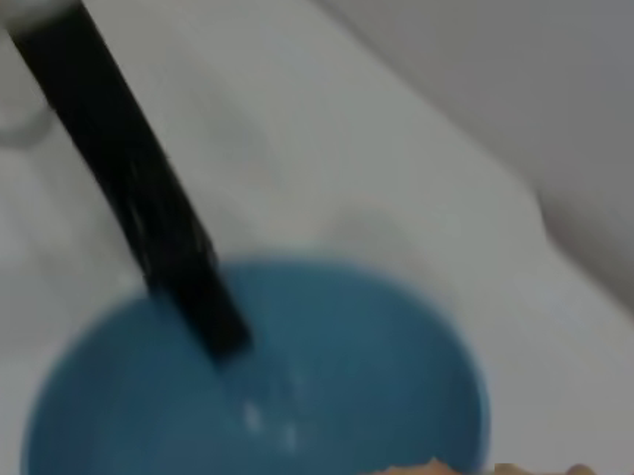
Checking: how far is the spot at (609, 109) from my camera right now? 49.3 cm.
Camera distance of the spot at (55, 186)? 51.8 cm.
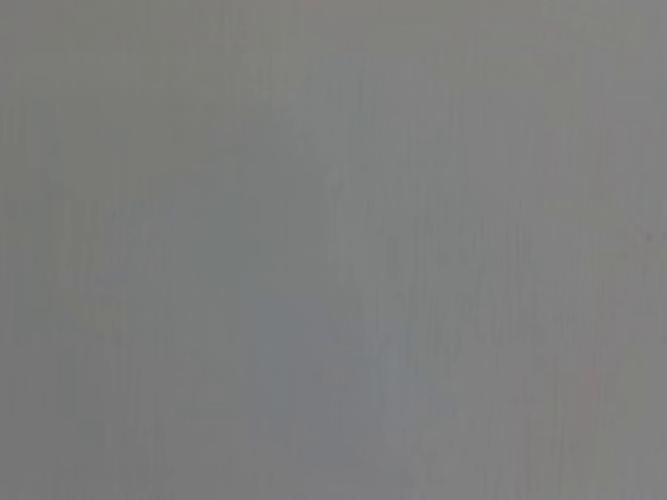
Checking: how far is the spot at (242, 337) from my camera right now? 34.4 cm.
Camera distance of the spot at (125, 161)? 33.7 cm.
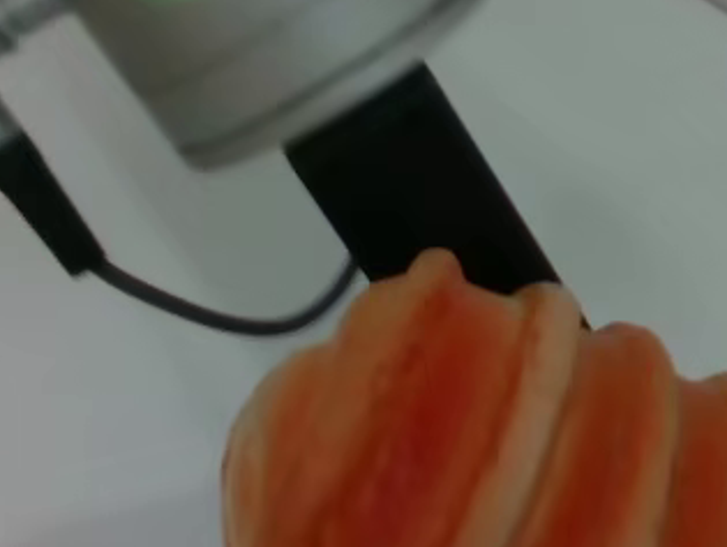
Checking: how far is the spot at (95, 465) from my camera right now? 43.0 cm.
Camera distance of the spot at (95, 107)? 59.0 cm.
